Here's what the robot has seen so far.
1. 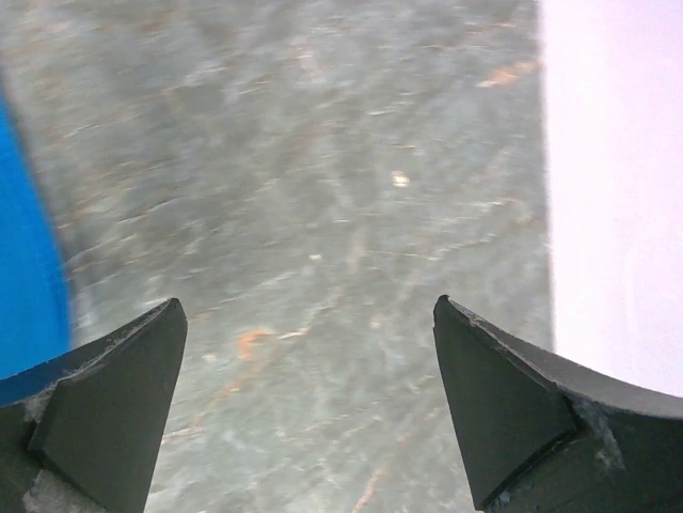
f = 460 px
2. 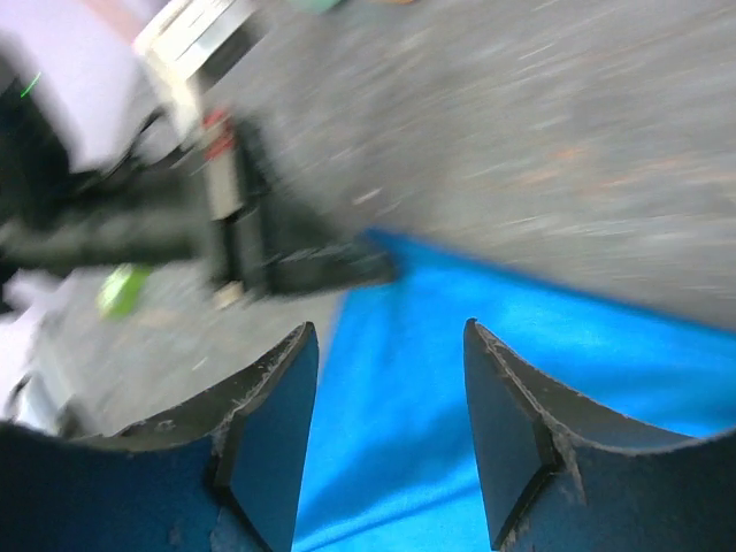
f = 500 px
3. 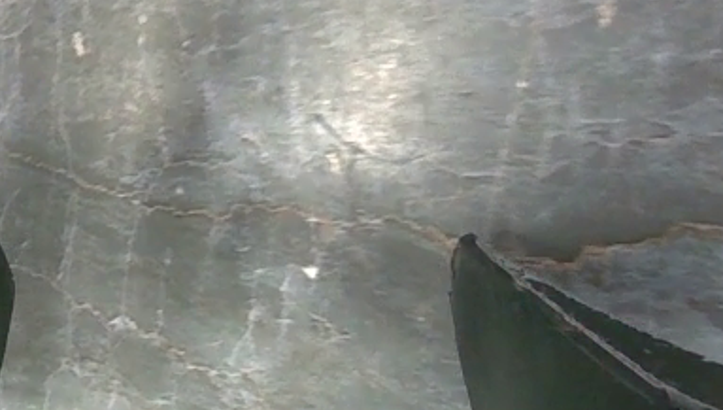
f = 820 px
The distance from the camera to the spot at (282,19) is 6.6 inches.
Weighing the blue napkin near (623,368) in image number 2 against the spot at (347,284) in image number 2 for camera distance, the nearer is the blue napkin near (623,368) in image number 2.
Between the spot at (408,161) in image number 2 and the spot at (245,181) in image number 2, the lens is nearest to the spot at (245,181) in image number 2.
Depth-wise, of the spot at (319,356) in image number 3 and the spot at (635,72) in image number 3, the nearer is the spot at (635,72) in image number 3.
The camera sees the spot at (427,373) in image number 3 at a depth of 6.6 inches.
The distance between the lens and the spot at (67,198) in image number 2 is 10.0 inches.
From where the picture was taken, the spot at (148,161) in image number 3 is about 7.4 inches away.
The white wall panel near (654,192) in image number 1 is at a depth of 13.3 inches.
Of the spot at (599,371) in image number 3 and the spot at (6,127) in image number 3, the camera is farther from the spot at (6,127) in image number 3.
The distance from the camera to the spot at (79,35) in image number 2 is 26.1 inches.
